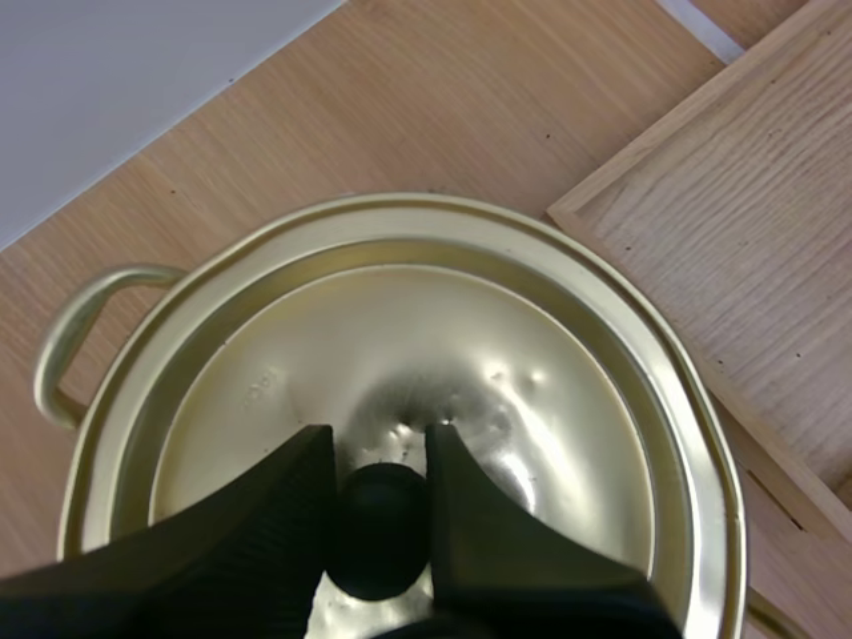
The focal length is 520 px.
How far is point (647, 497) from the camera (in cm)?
13.9
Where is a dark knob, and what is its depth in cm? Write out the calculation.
Pixel: (380, 534)
Edges: (372, 600), (389, 463)
Size in the image = √((389 - 372)² + (600 - 463)²) = 138 px
Actual size ≈ 3.0 cm
Distance from the camera = focal length · actual size / size in the image = 520 · 3.0 / 138 = 11.3 cm
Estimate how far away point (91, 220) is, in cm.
23.1
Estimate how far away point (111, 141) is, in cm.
23.7
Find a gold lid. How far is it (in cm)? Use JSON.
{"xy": [401, 346], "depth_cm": 14.6}
